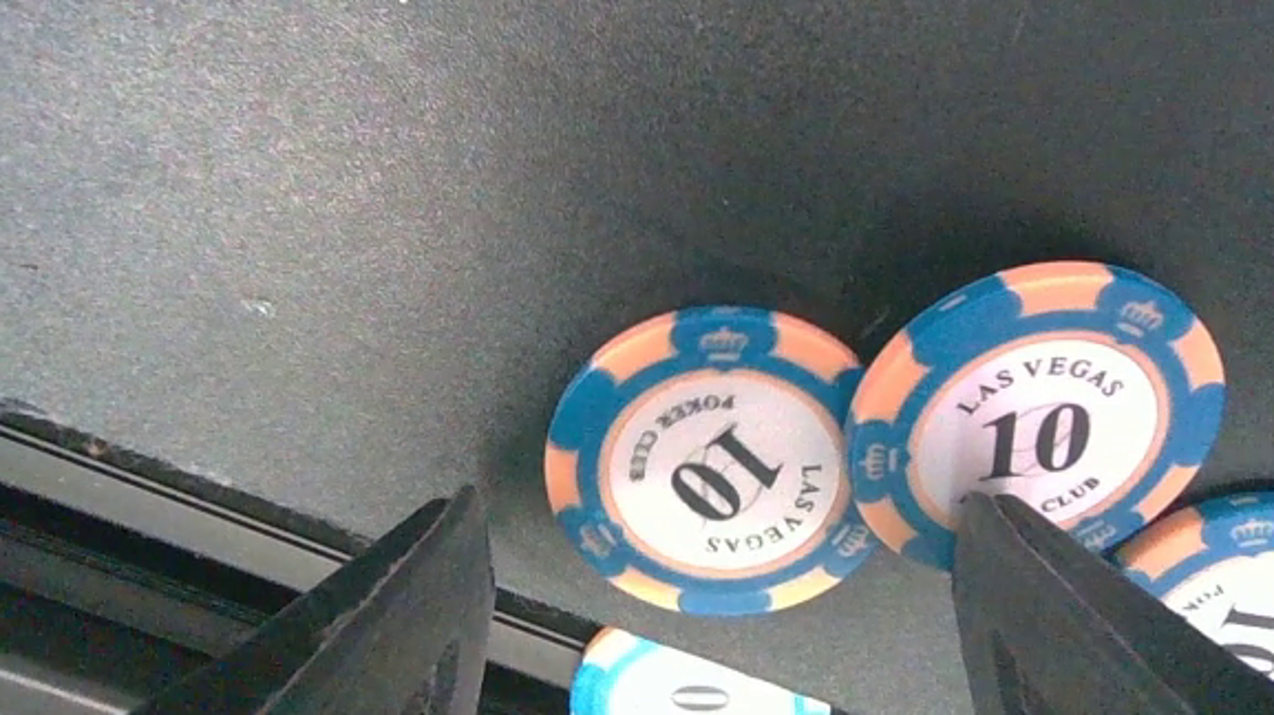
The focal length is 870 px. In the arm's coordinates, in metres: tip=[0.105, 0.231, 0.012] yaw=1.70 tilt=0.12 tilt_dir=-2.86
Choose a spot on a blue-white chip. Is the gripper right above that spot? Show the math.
Blue-white chip: at (694, 453)
Spot straight below the gripper: (723, 521)
Gap right in the picture ≈ -0.004 m
Gap up in the picture ≈ 0.009 m
Picture right, in the arm's axes = (cos(yaw), sin(yaw)) = (cos(1.70), sin(1.70)) = (-0.129, 0.992)
Picture up, in the arm's axes = (-sin(yaw), cos(yaw)) = (-0.992, -0.129)
Move = gap right · picture right + gap up · picture up = -0.004 · (-0.129, 0.992) + 0.009 · (-0.992, -0.129) = (-0.008, -0.005) m
Goal = tip + move = (0.105, 0.231) + (-0.008, -0.005) = (0.097, 0.226) m
Distance to move = √((-0.008)² + (-0.005)²) = 0.009 m
Lined up (within 0.02 m)? 0.009 < 0.02, so yes
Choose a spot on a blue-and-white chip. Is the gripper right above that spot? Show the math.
Blue-and-white chip: at (1056, 387)
Spot straight below the gripper: (723, 521)
Gap right in the picture ≈ 0.035 m
Gap up in the picture ≈ 0.019 m
Picture right, in the arm's axes = (cos(yaw), sin(yaw)) = (cos(1.70), sin(1.70)) = (-0.129, 0.992)
Picture up, in the arm's axes = (-sin(yaw), cos(yaw)) = (-0.992, -0.129)
Move = gap right · picture right + gap up · picture up = 0.035 · (-0.129, 0.992) + 0.019 · (-0.992, -0.129) = (-0.023, 0.032) m
Goal = tip + move = (0.105, 0.231) + (-0.023, 0.032) = (0.082, 0.263) m
Distance to move = √((-0.023)² + 0.032²) = 0.039 m
Lined up (within 0.02 m)? 0.039 ≥ 0.02, so no
